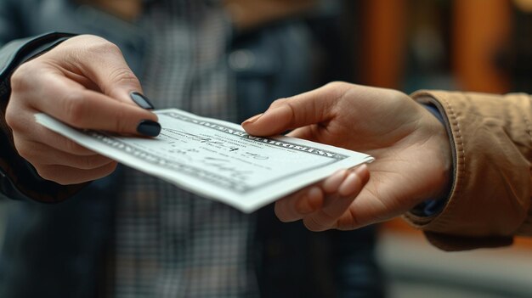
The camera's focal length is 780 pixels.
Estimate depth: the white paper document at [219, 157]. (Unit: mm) 414 mm.
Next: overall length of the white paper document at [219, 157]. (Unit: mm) 175 mm.
